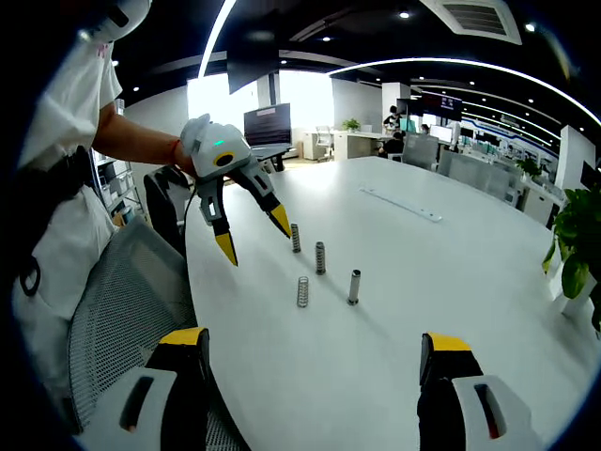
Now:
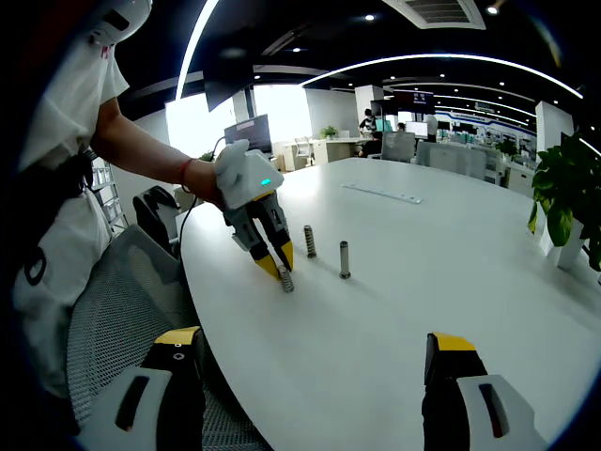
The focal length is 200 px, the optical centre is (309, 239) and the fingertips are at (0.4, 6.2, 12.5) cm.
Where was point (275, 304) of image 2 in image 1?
[278, 318]
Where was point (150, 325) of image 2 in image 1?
[153, 325]
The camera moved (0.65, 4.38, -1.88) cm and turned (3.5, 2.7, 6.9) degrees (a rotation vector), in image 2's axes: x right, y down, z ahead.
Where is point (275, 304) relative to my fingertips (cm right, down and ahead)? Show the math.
Match in image 1: (278, 318)
Lens distortion: too large to triangulate
Depth ≈ 26.1 cm
Right of the camera ≈ -4.7 cm
Down from the camera ≈ 9.0 cm
From the fingertips = (right, down, depth) − fingertips = (-4.7, 9.0, 26.1) − (0.4, 6.2, 12.5) = (-5.1, 2.8, 13.6) cm
Is that point where the fingertips would close? no
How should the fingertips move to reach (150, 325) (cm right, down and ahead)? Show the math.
Match in image 1: (153, 325)
Lens distortion: too large to triangulate
Depth ≈ 18.2 cm
Right of the camera ≈ -21.0 cm
Down from the camera ≈ 11.3 cm
From the fingertips = (right, down, depth) − fingertips = (-21.0, 11.3, 18.2) − (0.4, 6.2, 12.5) = (-21.4, 5.1, 5.7) cm
Is that point where the fingertips would close? no
